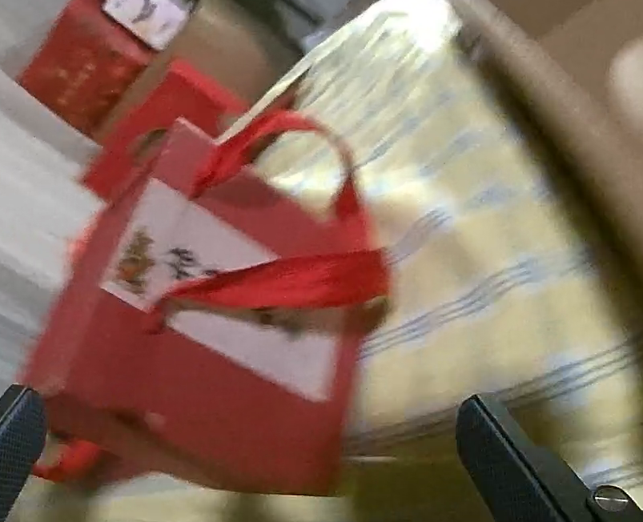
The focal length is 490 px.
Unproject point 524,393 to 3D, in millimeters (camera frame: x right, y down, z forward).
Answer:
(78, 50, 172)

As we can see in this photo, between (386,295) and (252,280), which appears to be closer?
(252,280)

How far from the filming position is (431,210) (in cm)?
25.7

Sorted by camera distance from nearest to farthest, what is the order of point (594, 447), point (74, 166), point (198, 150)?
point (594, 447)
point (198, 150)
point (74, 166)

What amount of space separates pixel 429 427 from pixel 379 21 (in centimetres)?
38.7

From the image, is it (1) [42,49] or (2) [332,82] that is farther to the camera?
(1) [42,49]

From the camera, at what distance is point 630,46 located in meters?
0.305

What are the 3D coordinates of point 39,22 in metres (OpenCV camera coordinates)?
(-0.747, -0.654, 1.063)

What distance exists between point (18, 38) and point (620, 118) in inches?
50.69

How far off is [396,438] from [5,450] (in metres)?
0.161

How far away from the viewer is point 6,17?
3.224ft

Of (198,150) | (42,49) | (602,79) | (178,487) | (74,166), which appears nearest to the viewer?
(198,150)

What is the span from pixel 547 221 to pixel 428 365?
83mm

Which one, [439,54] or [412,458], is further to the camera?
[439,54]

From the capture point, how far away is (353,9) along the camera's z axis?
2.884ft

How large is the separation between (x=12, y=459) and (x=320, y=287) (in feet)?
0.497

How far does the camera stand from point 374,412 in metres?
0.216

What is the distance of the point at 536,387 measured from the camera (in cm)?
17.0

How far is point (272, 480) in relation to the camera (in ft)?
0.650

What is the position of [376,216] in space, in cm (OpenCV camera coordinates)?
(3.2, -2.6, 28.6)

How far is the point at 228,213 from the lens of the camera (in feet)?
0.729

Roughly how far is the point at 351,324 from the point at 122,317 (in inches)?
4.45

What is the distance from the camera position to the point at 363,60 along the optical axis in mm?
418
